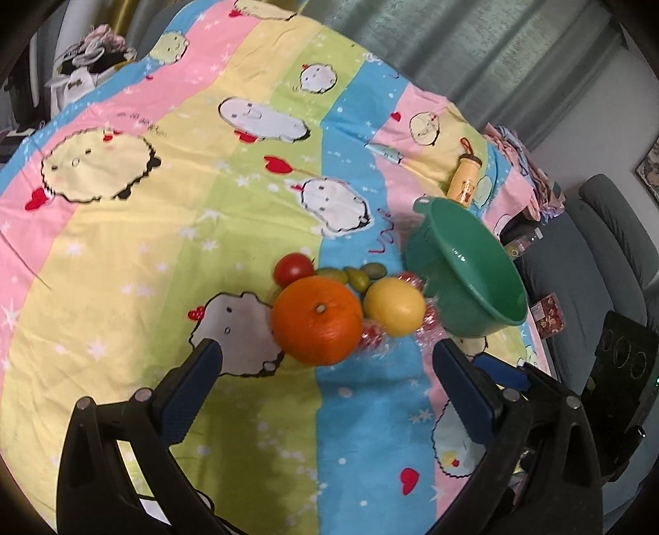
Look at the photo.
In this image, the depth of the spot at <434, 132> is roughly 528 mm.
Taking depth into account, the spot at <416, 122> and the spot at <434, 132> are 66 mm apart.
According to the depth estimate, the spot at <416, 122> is 498 mm from the camera.
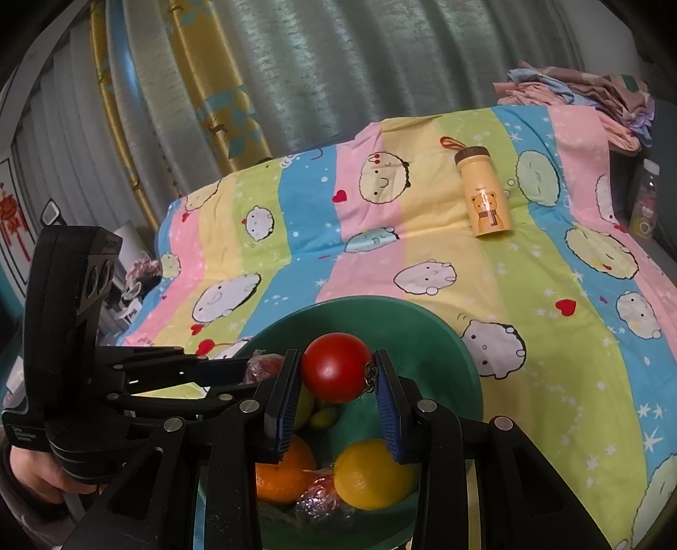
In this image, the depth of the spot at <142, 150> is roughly 779 mm.
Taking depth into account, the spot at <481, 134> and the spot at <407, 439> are 494 mm apart.
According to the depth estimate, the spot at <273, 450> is 66 mm from the camera.
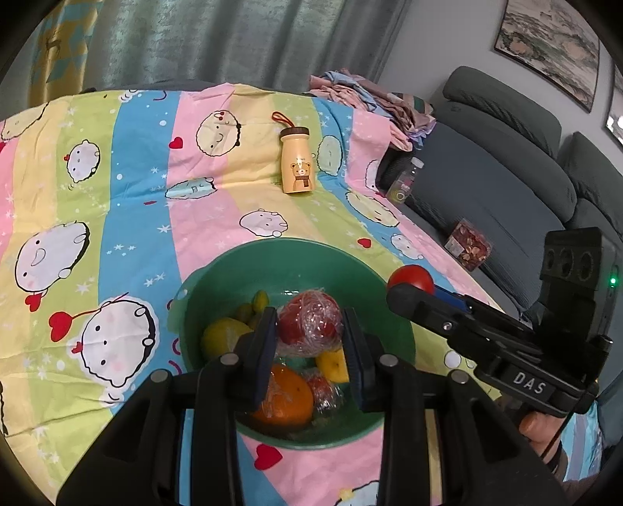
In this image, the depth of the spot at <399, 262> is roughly 434 mm.
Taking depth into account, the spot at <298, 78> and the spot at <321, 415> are 1159 mm apart.
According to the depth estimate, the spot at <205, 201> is 395 mm from the camera.
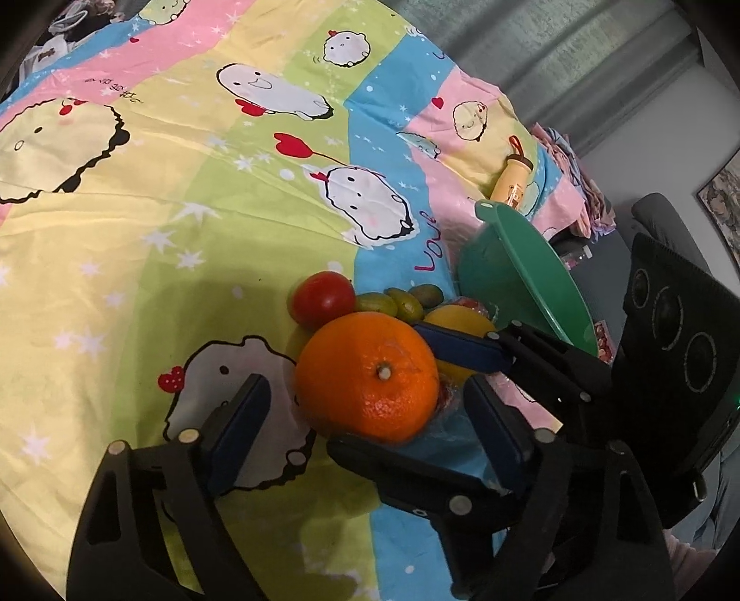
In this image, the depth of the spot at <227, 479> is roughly 67 mm.
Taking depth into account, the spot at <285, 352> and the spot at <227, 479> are 74 mm apart.
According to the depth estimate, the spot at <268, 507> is 87 mm from the camera.
